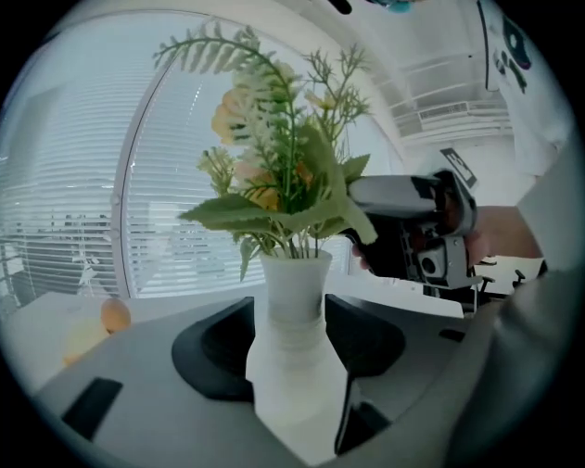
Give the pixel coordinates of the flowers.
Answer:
(283, 174)

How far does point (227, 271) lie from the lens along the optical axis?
17.92 inches

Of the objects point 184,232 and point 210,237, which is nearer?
point 184,232

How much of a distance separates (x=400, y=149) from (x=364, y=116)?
152.3 cm

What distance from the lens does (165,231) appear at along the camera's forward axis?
0.334 meters

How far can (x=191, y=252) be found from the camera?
384 millimetres

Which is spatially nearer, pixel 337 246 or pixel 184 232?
pixel 184 232

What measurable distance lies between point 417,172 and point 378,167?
6.326 ft

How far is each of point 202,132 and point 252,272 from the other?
0.532m

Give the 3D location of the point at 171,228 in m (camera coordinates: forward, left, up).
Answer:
(0.345, 0.363, 0.017)

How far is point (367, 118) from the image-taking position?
108.4 centimetres

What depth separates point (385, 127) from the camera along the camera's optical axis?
4.703ft

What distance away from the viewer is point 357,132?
93.4 centimetres

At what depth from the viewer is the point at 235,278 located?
18.54 inches

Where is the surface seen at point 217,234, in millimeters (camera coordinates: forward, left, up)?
(431, 248, 0)

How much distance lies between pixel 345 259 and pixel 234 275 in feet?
2.281

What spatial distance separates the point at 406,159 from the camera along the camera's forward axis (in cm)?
220.8

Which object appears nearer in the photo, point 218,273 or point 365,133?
point 218,273
